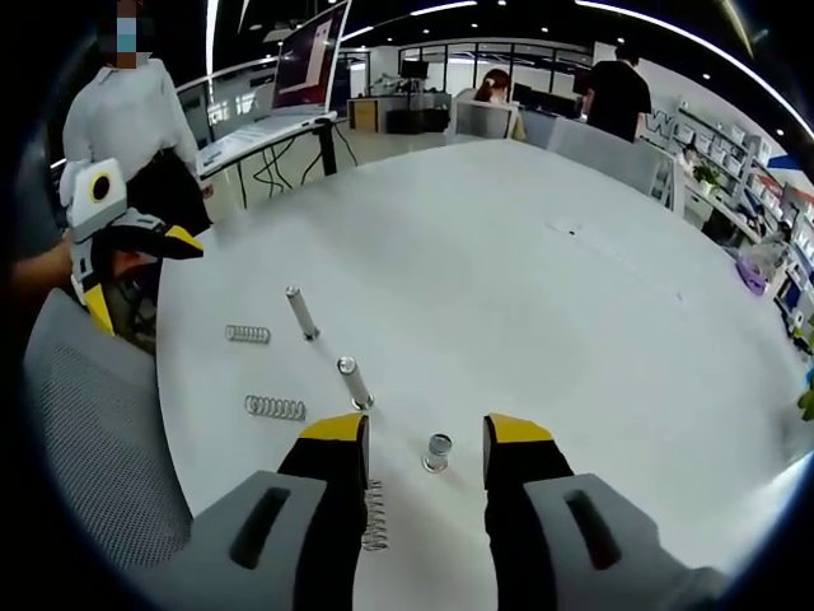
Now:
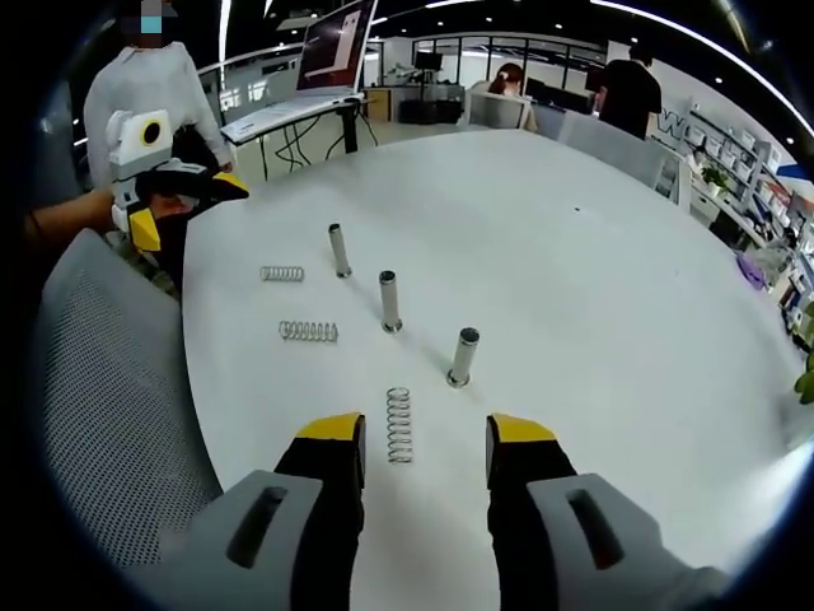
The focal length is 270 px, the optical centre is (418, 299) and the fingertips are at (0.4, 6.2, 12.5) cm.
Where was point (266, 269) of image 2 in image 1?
[231, 327]
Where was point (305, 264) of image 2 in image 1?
[272, 320]
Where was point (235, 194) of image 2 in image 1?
[189, 252]
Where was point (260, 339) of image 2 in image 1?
[229, 409]
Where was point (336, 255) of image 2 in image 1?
[299, 319]
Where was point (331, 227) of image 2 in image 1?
[290, 293]
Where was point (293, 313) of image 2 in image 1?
[260, 381]
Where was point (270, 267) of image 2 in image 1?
[235, 326]
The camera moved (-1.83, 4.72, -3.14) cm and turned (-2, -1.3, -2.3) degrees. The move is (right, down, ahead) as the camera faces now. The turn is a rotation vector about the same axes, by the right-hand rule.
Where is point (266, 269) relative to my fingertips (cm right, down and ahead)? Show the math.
Same point in image 1: (231, 327)
Lens distortion: too large to triangulate
Depth ≈ 26.9 cm
Right of the camera ≈ -17.1 cm
Down from the camera ≈ -3.4 cm
From the fingertips = (right, down, depth) - fingertips = (-17.1, -3.4, 26.9) - (0.4, 6.2, 12.5) = (-17.5, -9.6, 14.4) cm
Between the fingers? no
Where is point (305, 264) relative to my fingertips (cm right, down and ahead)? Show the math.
Same point in image 1: (272, 320)
Lens distortion: too large to triangulate
Depth ≈ 28.8 cm
Right of the camera ≈ -12.8 cm
Down from the camera ≈ -4.0 cm
From the fingertips = (right, down, depth) - fingertips = (-12.8, -4.0, 28.8) - (0.4, 6.2, 12.5) = (-13.2, -10.2, 16.3) cm
Between the fingers? no
